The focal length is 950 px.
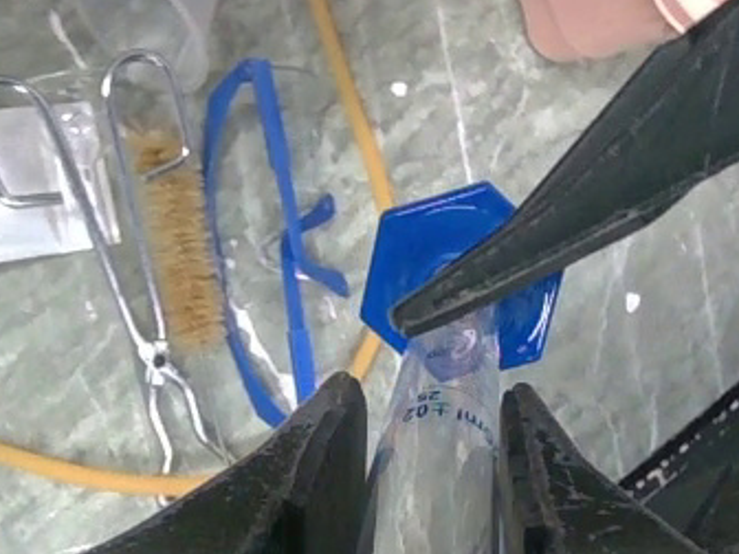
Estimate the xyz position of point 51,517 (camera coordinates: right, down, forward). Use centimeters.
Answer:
(-12.4, 9.5, 39.0)

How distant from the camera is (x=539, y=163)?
1.518 feet

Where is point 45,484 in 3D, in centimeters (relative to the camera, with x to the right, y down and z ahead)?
(-12.6, 8.2, 39.0)

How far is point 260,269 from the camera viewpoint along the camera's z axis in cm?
41.9

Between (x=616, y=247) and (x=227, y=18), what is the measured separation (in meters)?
0.218

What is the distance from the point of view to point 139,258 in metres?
0.403

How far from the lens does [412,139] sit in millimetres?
442

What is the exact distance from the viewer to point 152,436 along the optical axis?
40.3 centimetres

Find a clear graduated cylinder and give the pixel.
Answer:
(436, 482)

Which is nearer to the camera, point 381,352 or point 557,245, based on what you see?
point 557,245

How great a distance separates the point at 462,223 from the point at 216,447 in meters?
0.201

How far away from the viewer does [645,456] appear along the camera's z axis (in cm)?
47.6

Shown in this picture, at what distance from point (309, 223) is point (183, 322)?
0.232 ft

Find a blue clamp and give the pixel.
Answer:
(271, 218)

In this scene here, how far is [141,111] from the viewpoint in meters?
0.406

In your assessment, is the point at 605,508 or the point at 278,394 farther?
the point at 278,394

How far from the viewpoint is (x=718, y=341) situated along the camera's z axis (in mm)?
493

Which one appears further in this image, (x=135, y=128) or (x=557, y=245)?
(x=135, y=128)

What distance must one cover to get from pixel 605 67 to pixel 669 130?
0.369m
